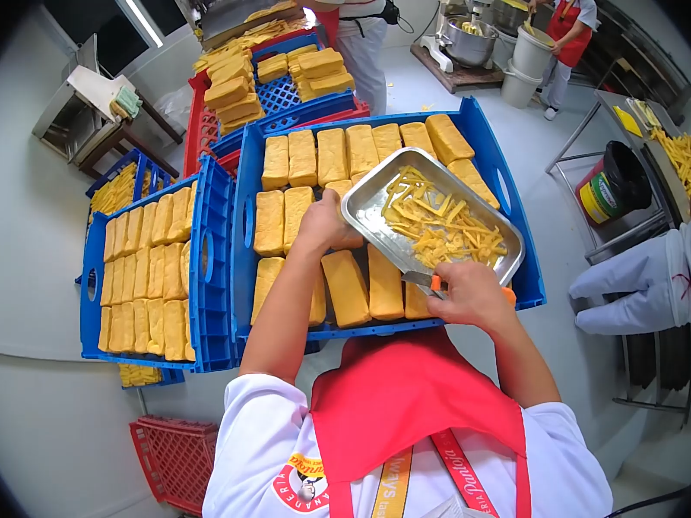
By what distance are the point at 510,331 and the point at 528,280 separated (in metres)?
0.159

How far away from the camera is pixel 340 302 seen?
45.5 centimetres

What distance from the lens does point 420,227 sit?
1.541 feet

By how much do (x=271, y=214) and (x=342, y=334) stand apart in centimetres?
27.7

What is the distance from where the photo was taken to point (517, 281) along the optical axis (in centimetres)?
41.2

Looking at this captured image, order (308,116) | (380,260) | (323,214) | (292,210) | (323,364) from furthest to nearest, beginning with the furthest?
1. (323,364)
2. (308,116)
3. (292,210)
4. (380,260)
5. (323,214)

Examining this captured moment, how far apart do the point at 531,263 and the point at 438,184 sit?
0.231 meters

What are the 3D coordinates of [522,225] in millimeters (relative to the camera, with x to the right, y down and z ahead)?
(319, -63, 398)

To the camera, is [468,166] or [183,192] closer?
[468,166]

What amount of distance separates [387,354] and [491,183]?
417 mm

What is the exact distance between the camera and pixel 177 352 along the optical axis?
469mm

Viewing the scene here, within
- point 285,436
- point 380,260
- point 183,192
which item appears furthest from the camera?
point 183,192

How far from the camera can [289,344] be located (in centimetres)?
33.8

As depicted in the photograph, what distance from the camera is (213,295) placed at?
512 millimetres

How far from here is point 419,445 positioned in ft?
0.680

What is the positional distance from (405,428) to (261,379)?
0.560ft

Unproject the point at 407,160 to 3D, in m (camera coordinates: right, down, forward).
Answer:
(0.120, -0.194, 0.484)

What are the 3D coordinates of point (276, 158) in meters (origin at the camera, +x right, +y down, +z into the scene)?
(-0.157, -0.228, 0.560)

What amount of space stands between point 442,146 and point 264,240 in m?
0.438

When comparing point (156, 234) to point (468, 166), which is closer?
point (468, 166)

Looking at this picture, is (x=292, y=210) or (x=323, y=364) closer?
(x=292, y=210)

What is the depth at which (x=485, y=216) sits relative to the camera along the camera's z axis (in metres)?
0.452

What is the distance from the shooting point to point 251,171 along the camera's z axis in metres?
0.536
